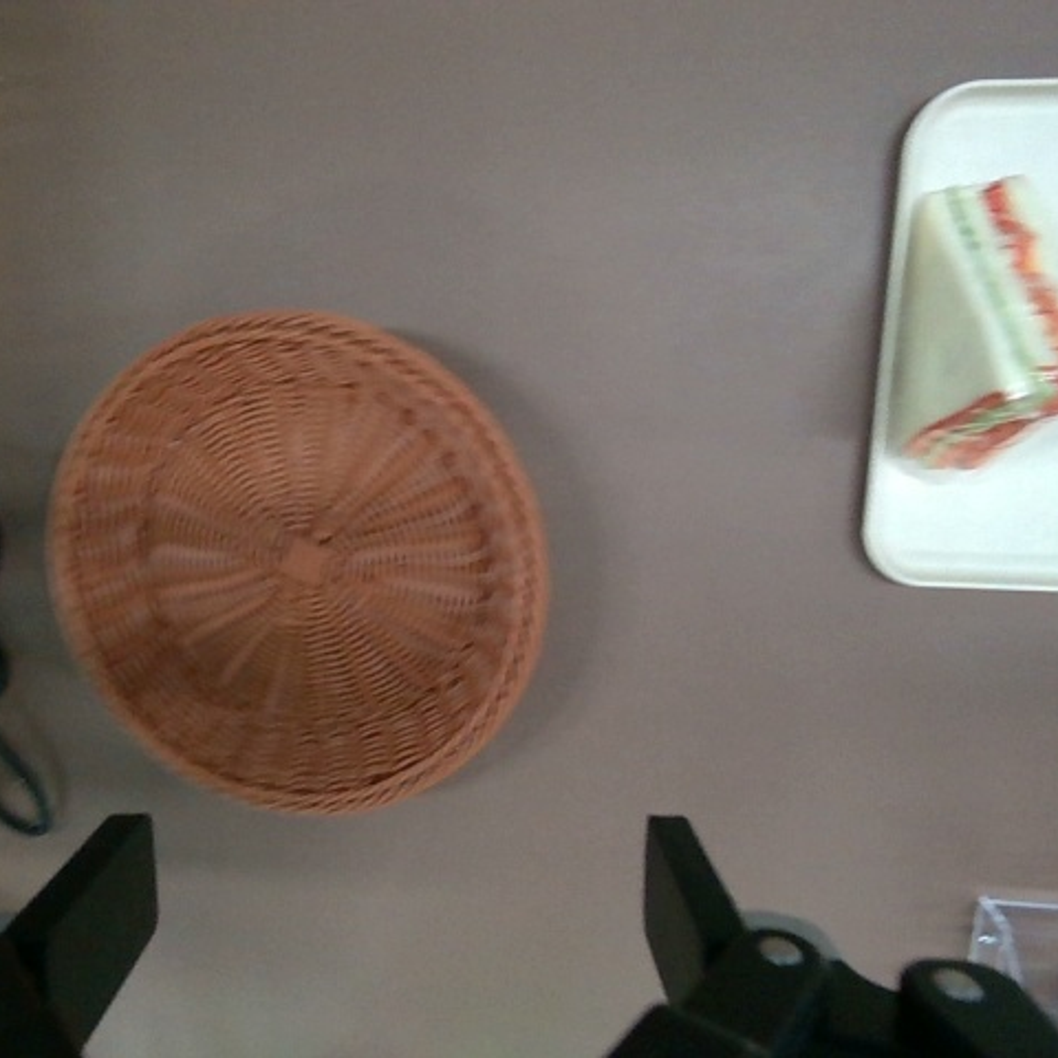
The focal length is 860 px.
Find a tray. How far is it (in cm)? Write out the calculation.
Position in the image: (1030, 554)
Endpoints: (1021, 80), (1021, 589)
Span in the image = 589 - 80 = 509 px
Physical span ≈ 27.1 cm
Depth = focal length · physical span / span in the image = 860 · 27.1 / 509 = 45.8 cm
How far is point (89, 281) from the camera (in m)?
0.520
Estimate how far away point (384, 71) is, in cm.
47.5
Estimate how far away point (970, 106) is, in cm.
44.2
